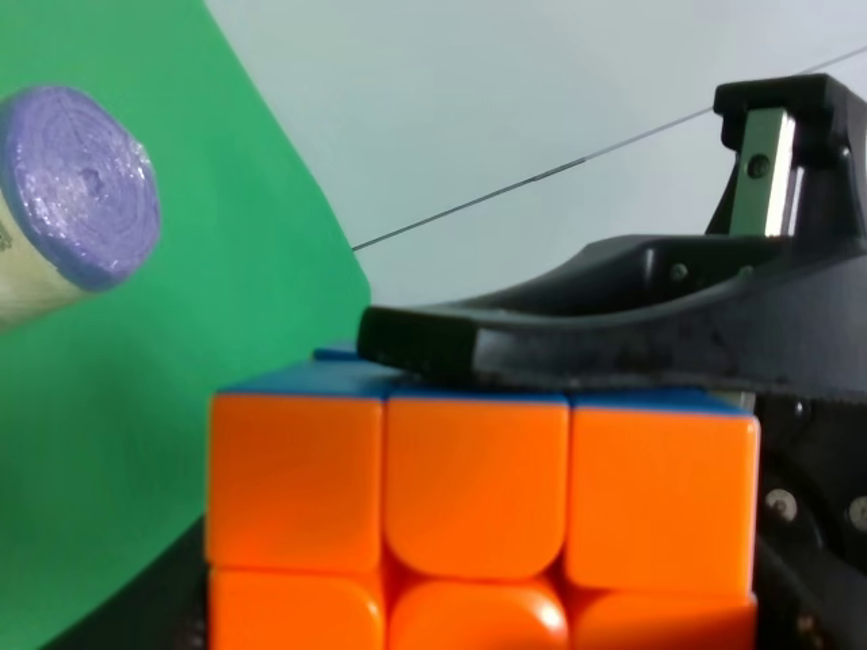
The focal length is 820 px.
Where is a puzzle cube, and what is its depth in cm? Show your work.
Pixel: (473, 520)
Endpoints: (209, 498), (753, 498)
Apparent size = 753 - 209 = 544 px
Real size ≈ 5.2 cm
Depth = focal length · real size / apparent size = 820 · 5.2 / 544 = 7.8 cm
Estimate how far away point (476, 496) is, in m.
0.078
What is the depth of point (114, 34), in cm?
50.3
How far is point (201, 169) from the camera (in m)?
0.547
